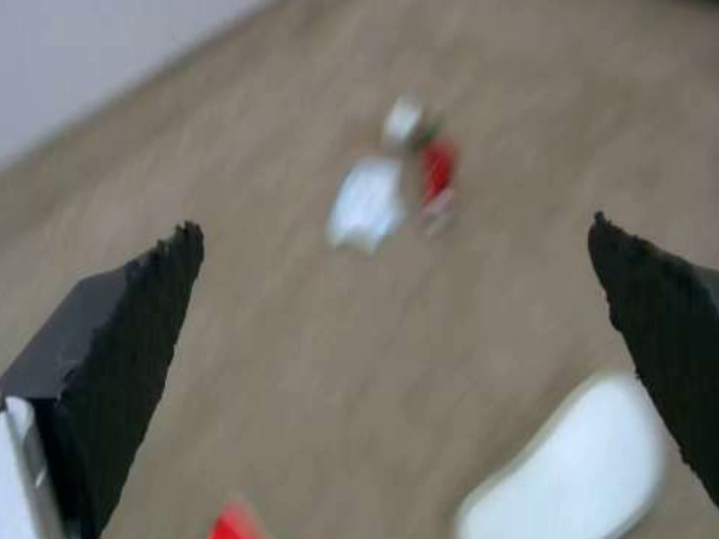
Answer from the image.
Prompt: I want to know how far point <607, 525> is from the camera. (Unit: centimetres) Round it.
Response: 48 centimetres

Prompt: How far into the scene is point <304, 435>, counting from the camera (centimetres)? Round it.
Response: 55 centimetres

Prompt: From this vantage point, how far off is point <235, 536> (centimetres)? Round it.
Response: 48 centimetres

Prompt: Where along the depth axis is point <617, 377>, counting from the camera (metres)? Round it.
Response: 0.59 metres

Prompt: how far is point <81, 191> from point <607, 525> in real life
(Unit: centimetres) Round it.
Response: 81 centimetres

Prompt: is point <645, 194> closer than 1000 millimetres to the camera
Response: Yes

